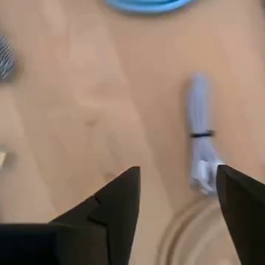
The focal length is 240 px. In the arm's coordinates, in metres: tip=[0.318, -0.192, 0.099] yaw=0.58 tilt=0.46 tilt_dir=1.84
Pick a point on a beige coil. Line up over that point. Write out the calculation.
Beige coil: at (190, 229)
Going straight down, the gripper lands at: (149, 164)
Gap right in the picture ≈ 0.038 m
Gap up in the picture ≈ -0.060 m
Picture right, in the arm's axes = (cos(yaw), sin(yaw)) = (cos(0.58), sin(0.58)) = (0.836, 0.548)
Picture up, in the arm's axes = (-sin(yaw), cos(yaw)) = (-0.548, 0.836)
Move = gap right × picture right + gap up × picture up = 0.038 × (0.836, 0.548) + (-0.060) × (-0.548, 0.836) = (0.065, -0.029) m
New position = tip + move = (0.318, -0.192) + (0.065, -0.029) = (0.383, -0.221) m
Distance to move = √(0.065² + (-0.029)²) = 0.071 m
Lined up to begin with (within 0.02 m)? 0.071 ≥ 0.02, so no
